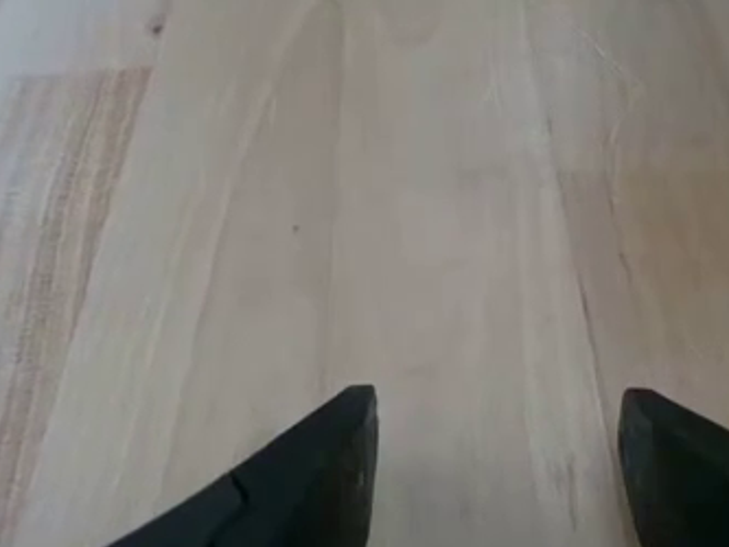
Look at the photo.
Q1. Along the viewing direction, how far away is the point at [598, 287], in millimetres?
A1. 128 millimetres

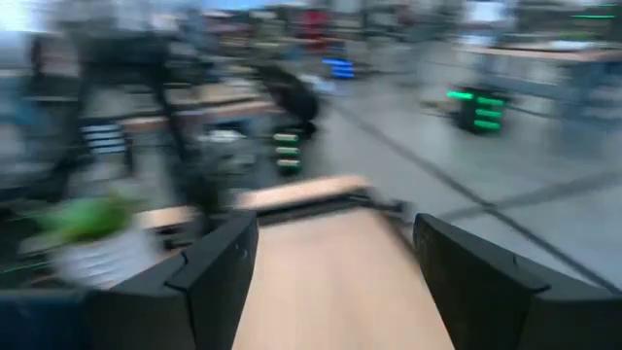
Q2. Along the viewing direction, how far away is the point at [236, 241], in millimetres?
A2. 84 millimetres

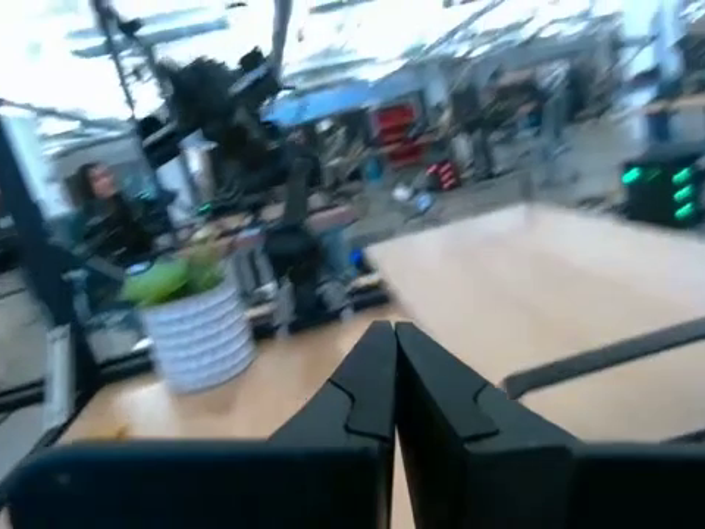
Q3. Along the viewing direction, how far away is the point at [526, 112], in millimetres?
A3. 5315 millimetres

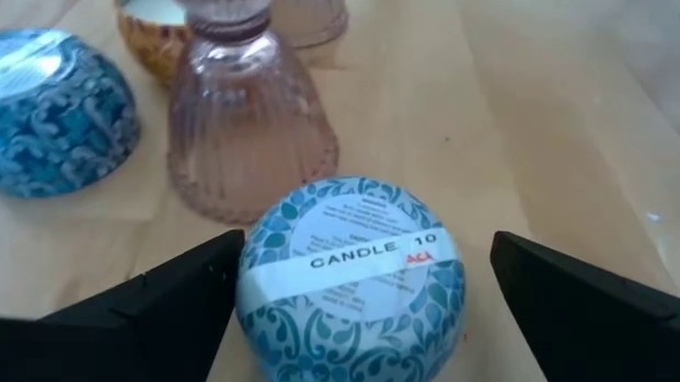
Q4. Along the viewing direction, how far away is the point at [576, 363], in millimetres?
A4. 76 millimetres

